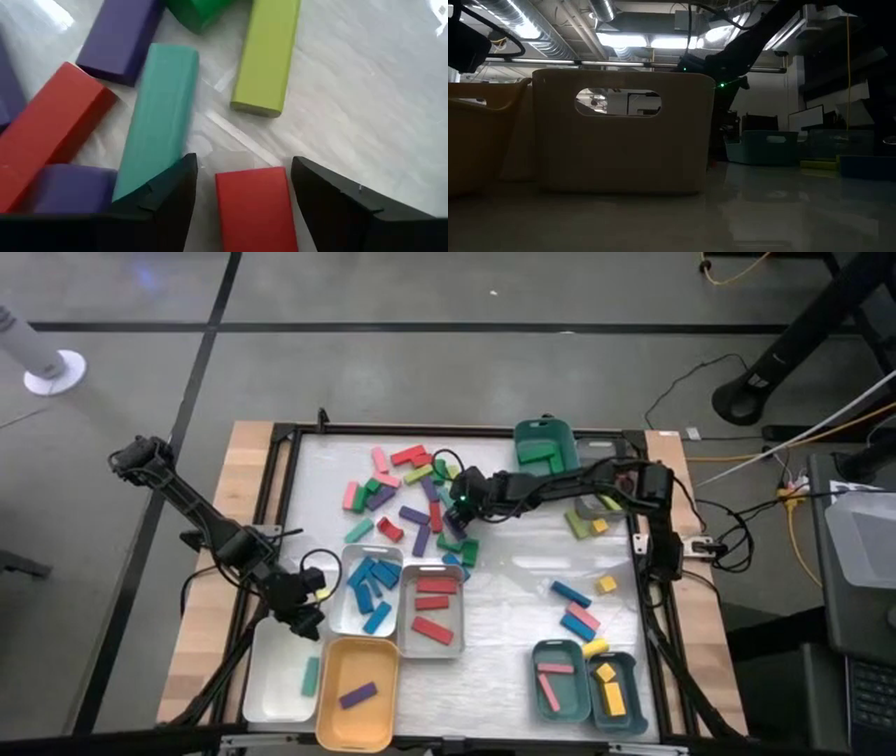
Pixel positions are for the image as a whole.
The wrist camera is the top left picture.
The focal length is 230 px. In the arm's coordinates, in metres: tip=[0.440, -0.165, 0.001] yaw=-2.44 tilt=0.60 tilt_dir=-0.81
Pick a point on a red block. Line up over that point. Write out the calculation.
Red block: at (253, 211)
Spot straight below the gripper: (245, 165)
Offset right in the image ≈ 0.002 m
Offset up in the image ≈ -0.020 m
Image right, in the arm's axes = (cos(yaw), sin(yaw)) = (cos(-2.44), sin(-2.44)) = (-0.764, -0.645)
Image up, in the arm's axes = (-sin(yaw), cos(yaw)) = (0.645, -0.764)
Move = offset right × image right + offset up × image up = 0.002 × (-0.764, -0.645) + (-0.020) × (0.645, -0.764) = (-0.014, 0.014) m
Target = tip + move = (0.440, -0.165) + (-0.014, 0.014) = (0.426, -0.151) m
Length of the move = √((-0.014)² + 0.014²) = 0.01980 m
Lined up before moving (within 0.02 m)? 0.01980 < 0.02, so yes
